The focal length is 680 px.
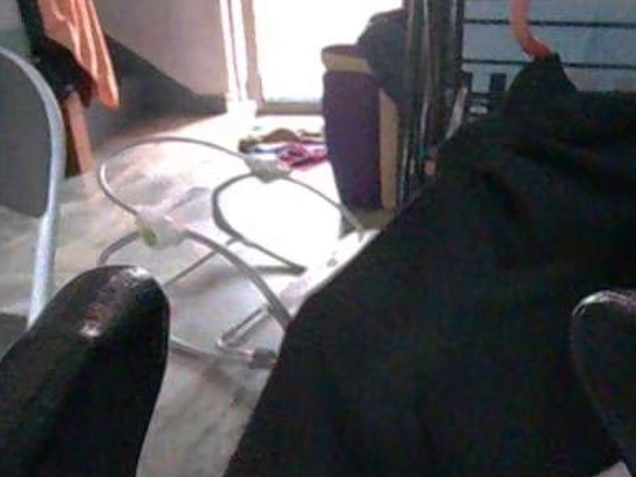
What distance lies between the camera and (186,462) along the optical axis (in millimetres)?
1191

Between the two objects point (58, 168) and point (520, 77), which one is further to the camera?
point (58, 168)

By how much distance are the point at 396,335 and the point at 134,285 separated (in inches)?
12.30

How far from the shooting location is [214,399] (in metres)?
1.338

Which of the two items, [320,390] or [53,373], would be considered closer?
[53,373]

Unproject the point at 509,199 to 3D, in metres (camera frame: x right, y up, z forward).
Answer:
(0.114, 0.023, 0.402)

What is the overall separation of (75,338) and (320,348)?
311 mm

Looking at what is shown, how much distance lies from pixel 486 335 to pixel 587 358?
0.321 m

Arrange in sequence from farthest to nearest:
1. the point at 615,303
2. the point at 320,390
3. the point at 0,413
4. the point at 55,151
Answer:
the point at 55,151 > the point at 320,390 > the point at 615,303 > the point at 0,413

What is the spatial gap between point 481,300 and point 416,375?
2.35 inches

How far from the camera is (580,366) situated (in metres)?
0.102

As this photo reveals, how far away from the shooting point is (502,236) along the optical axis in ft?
1.328

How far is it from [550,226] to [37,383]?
387 millimetres

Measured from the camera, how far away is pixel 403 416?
403 millimetres

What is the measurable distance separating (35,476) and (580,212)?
1.346ft

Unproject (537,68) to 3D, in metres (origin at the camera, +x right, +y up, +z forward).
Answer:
(0.133, 0.103, 0.412)

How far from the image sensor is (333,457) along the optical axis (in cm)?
38.8

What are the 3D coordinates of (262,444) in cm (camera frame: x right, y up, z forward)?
(-3.2, -12.2, 39.6)

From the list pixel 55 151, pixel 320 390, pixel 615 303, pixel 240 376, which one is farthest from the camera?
pixel 240 376

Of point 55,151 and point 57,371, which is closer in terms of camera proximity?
point 57,371

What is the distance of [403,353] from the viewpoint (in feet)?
1.298

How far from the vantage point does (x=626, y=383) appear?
0.290ft

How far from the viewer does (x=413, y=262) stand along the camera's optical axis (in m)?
0.392
